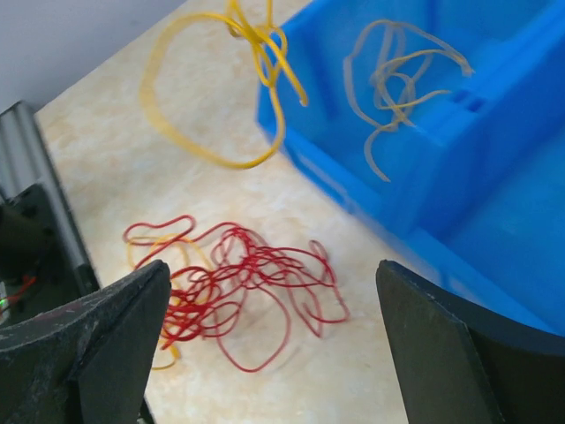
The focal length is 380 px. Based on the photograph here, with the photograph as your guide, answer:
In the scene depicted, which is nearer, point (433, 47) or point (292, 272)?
point (292, 272)

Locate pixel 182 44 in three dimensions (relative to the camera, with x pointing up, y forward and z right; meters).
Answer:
(0.230, 0.526, -0.138)

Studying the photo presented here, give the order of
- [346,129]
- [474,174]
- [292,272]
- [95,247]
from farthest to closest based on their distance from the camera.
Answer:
[95,247] > [346,129] > [292,272] > [474,174]

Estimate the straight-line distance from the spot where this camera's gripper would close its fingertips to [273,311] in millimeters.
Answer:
159

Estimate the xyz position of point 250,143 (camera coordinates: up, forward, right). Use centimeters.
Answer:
(7.0, 39.3, -3.3)

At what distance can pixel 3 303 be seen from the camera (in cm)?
37.6

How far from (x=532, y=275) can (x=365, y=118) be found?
18.9 centimetres

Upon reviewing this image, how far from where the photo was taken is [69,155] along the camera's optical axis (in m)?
0.485

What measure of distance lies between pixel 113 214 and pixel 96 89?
235mm

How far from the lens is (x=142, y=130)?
461 mm

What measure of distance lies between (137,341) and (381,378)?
0.623 ft

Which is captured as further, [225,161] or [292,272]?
[225,161]

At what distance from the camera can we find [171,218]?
378mm

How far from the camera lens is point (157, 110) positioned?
0.470 m

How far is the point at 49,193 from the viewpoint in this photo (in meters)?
0.457

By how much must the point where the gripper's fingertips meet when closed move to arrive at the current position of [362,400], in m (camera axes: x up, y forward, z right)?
(-0.102, 0.099, 0.055)

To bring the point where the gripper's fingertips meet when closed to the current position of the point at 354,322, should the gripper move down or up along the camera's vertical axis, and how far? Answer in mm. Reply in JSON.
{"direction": "down", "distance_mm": 58}

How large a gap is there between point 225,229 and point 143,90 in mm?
266

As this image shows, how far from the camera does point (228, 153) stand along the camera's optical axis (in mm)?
397

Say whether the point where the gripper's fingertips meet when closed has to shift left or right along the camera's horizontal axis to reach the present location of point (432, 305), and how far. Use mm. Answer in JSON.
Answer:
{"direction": "right", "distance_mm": 41}

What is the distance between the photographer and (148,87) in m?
0.501

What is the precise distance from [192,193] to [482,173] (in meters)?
0.261

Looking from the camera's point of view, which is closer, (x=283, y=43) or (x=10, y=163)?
(x=283, y=43)

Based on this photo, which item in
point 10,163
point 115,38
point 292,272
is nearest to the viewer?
point 292,272

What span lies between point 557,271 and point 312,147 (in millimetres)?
187

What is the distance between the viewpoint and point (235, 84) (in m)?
0.448

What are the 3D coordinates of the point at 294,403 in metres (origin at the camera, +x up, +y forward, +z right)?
(-0.131, 0.260, 0.008)
